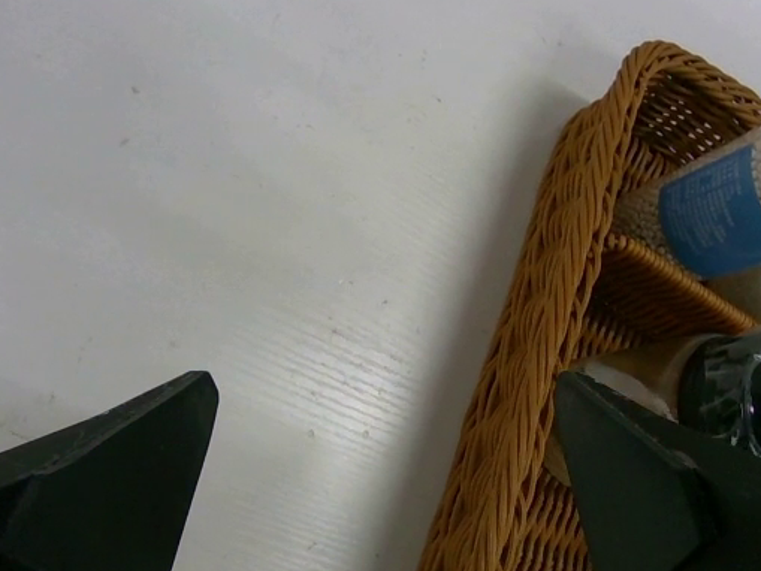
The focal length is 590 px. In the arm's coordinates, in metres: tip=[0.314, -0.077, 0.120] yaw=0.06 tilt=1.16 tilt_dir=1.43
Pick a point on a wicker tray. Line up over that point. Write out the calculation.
Wicker tray: at (507, 570)
Going straight down, the gripper lands at: (284, 416)
Gap right in the image ≈ 0.069 m
Gap up in the image ≈ -0.057 m
Image right, in the arm's axes = (cos(yaw), sin(yaw)) = (cos(0.06), sin(0.06)) = (0.998, 0.060)
Image up, in the arm's axes = (-sin(yaw), cos(yaw)) = (-0.060, 0.998)
Move = gap right * image right + gap up * image up = 0.069 * (0.998, 0.060) + (-0.057) * (-0.060, 0.998) = (0.072, -0.053) m
Target = tip + move = (0.314, -0.077) + (0.072, -0.053) = (0.386, -0.130) m
Distance to move = sqrt(0.072^2 + (-0.053)^2) = 0.089 m
Lined up before moving (within 0.02 m)? 0.089 >= 0.02, so no
